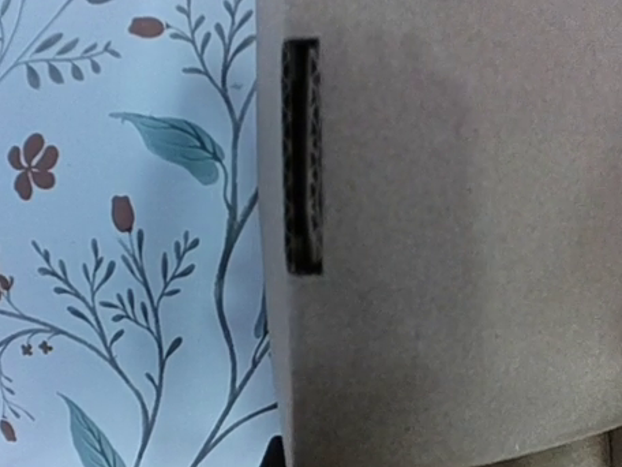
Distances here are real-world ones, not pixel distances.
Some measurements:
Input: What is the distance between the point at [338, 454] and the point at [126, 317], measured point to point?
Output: 77 mm.
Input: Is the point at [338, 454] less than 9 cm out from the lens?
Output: Yes.
